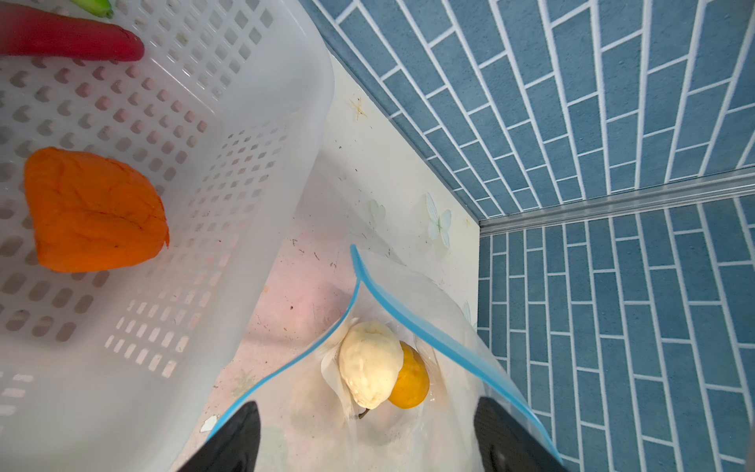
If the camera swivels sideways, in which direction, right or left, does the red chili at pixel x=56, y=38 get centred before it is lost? left
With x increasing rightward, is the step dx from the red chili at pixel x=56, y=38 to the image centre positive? yes
